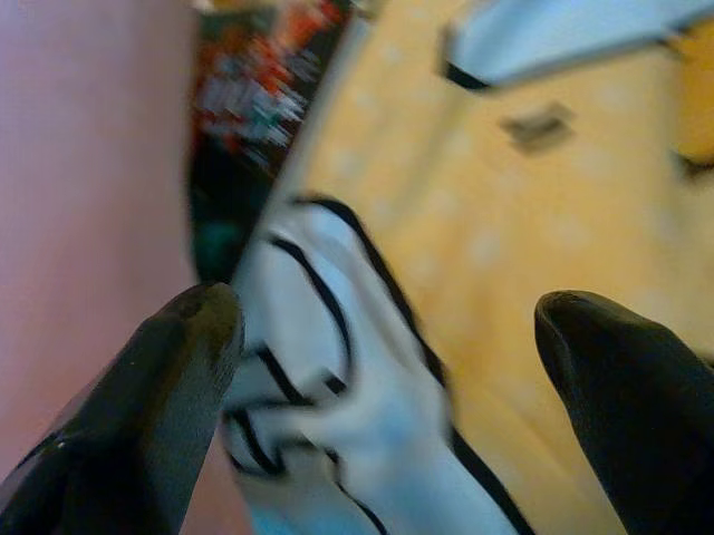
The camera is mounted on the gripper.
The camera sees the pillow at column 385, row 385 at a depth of 173 mm.
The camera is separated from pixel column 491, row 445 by 150 mm.
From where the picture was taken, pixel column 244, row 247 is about 232 mm away.
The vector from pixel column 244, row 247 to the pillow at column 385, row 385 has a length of 104 mm.
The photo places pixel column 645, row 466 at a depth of 69 mm.
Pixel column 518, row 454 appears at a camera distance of 146 mm.
